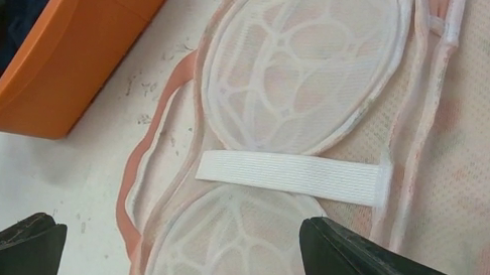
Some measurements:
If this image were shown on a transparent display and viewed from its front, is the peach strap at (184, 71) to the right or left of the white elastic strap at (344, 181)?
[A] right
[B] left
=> B
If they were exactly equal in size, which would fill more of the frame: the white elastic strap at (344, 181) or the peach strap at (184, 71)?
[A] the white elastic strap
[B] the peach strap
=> A
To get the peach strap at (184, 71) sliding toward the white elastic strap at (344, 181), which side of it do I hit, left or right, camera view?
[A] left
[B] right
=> A
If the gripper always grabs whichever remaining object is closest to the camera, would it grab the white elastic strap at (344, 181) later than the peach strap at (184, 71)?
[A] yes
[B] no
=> B
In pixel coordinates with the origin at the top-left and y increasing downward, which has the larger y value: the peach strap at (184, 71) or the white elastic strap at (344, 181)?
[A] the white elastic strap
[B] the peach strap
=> A
